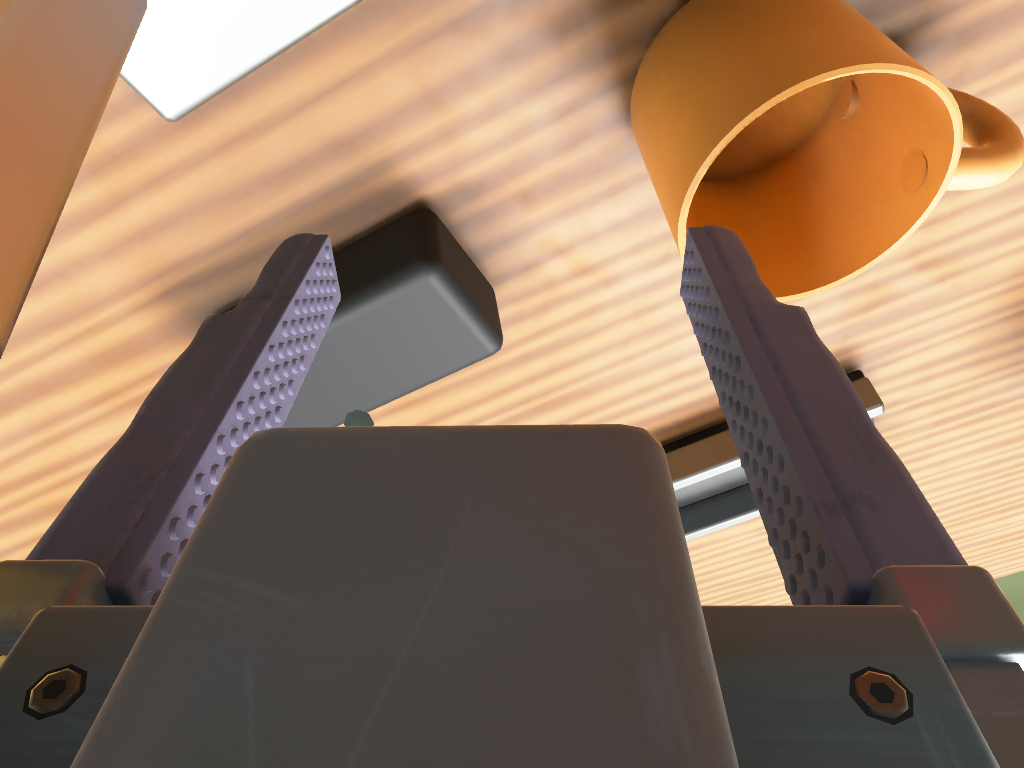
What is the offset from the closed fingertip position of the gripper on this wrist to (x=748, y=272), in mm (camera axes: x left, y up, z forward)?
(-48, -6, -26)

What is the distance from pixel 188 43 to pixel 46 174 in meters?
0.123

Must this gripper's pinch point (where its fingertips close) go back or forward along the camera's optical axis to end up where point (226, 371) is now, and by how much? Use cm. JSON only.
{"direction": "back", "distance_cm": 5.0}

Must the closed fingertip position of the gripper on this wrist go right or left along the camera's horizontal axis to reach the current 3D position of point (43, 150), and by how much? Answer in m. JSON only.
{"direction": "left", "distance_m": 0.050}

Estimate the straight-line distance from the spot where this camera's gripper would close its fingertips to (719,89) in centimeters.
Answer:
6.4

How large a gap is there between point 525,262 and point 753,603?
424mm

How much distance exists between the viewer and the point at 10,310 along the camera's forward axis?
6.6 cm

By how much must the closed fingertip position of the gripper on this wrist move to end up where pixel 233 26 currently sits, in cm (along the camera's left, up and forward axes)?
(6.8, 6.0, 0.9)

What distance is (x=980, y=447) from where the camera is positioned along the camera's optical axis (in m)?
0.420

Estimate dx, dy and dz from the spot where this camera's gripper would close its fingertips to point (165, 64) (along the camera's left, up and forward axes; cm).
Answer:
(8.7, 5.3, 1.4)

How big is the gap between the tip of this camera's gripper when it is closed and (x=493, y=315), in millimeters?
78

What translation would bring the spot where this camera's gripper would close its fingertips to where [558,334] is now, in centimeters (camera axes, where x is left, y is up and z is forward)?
(-2.0, -0.8, 12.4)

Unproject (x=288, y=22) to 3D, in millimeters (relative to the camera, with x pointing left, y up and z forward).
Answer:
(56, 90, 176)

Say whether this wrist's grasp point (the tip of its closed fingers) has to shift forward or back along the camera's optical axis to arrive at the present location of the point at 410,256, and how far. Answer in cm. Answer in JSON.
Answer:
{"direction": "forward", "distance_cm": 4.9}

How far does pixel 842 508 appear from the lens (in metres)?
0.088

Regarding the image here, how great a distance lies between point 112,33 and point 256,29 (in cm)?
9.0

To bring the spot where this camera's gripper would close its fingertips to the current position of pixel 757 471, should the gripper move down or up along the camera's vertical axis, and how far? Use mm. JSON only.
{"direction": "down", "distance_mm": 42}

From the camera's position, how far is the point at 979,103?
0.663 ft

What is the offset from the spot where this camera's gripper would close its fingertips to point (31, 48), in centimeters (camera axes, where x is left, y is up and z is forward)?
(5.4, 1.0, -8.5)

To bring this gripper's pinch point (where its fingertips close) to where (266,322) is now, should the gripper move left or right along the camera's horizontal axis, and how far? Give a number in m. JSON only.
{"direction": "left", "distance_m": 0.044}
